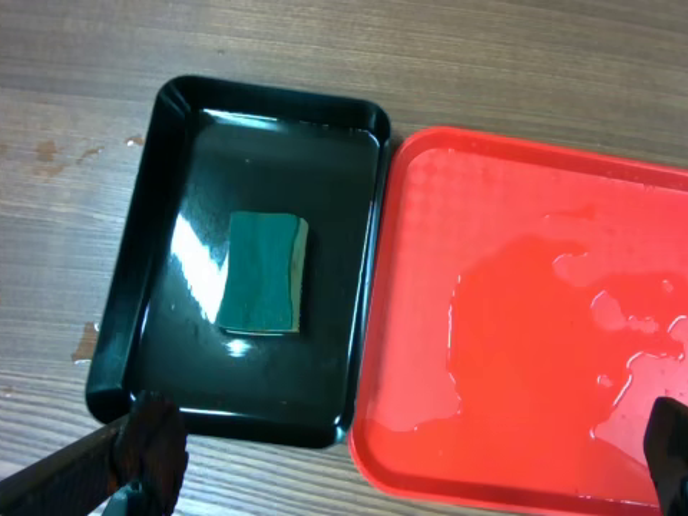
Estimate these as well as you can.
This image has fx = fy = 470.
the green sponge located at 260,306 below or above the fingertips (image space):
above
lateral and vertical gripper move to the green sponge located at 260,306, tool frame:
left: 12 cm, down: 11 cm
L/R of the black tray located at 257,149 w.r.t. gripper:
left
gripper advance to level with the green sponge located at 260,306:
23 cm
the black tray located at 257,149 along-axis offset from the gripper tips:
33 cm
